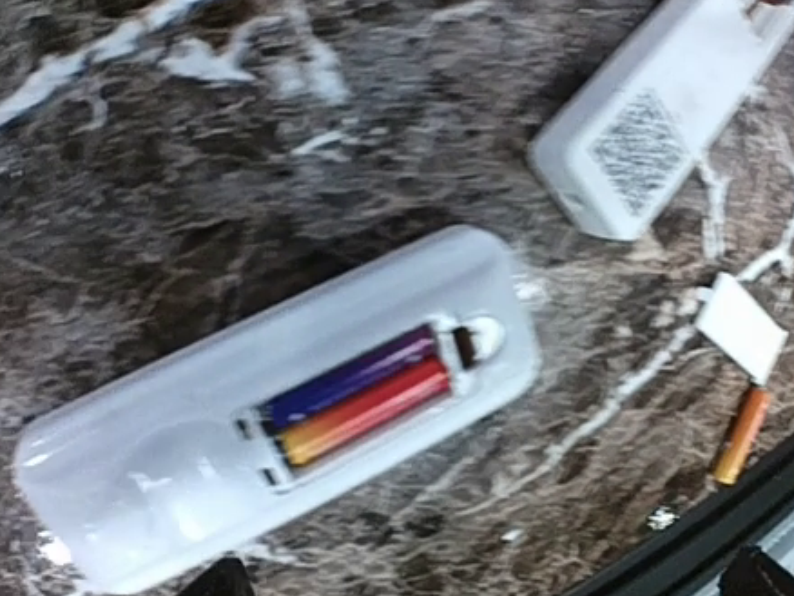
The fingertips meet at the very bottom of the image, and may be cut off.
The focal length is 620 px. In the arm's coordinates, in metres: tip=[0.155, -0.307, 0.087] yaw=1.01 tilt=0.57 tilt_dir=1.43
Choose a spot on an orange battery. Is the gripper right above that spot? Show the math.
Orange battery: at (755, 406)
Spot straight below the gripper: (366, 454)
Gap right in the picture ≈ 0.172 m
Gap up in the picture ≈ -0.037 m, after correcting for the viewing angle (in raw pixels, the point is above the landing spot)
Picture right, in the arm's axes = (cos(yaw), sin(yaw)) = (cos(1.01), sin(1.01)) = (0.532, 0.847)
Picture up, in the arm's axes = (-sin(yaw), cos(yaw)) = (-0.847, 0.532)
Move = gap right × picture right + gap up × picture up = 0.172 × (0.532, 0.847) + (-0.037) × (-0.847, 0.532) = (0.123, 0.126) m
Goal = tip + move = (0.155, -0.307) + (0.123, 0.126) = (0.278, -0.181) m
Length of the move = √(0.123² + 0.126²) = 0.176 m
Lined up (within 0.02 m)? 0.176 ≥ 0.02, so no
